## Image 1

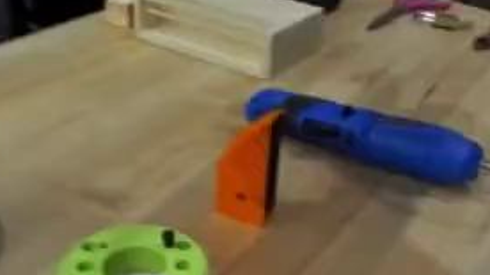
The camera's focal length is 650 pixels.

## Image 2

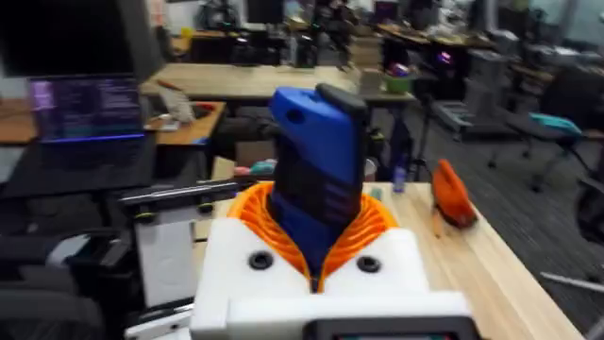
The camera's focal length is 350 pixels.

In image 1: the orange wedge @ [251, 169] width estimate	4 cm.
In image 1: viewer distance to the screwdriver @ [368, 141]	53 cm.
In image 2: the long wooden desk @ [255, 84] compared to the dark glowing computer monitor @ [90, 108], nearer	The dark glowing computer monitor.
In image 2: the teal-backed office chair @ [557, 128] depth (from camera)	216 cm.
